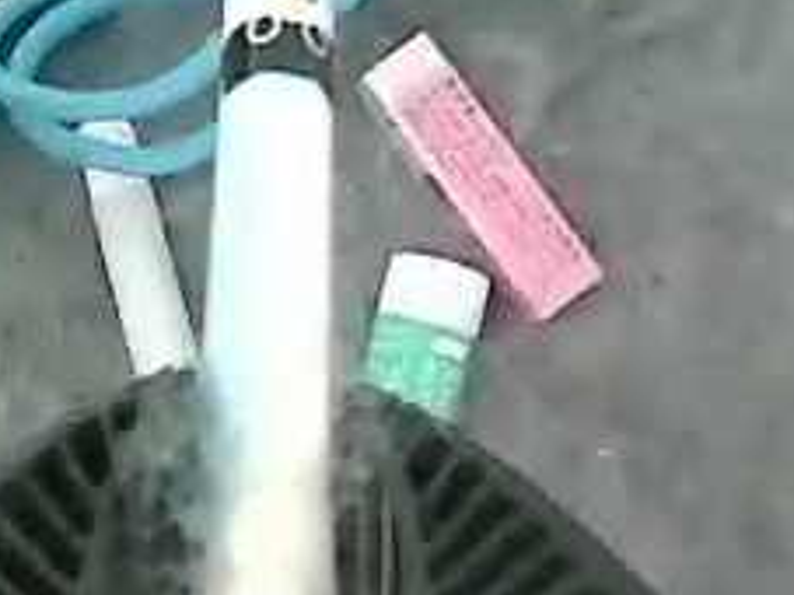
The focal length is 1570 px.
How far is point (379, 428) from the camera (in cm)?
12.8
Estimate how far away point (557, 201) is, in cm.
32.0
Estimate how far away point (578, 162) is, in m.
0.322
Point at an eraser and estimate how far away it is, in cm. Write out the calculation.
Position in the image: (484, 176)
Edges: (389, 57), (574, 299)
Size in the image = √((574 - 389)² + (299 - 57)²) = 305 px
Real size ≈ 6.0 cm
Depth = focal length · real size / size in the image = 1570 · 6.0 / 305 = 30.9 cm
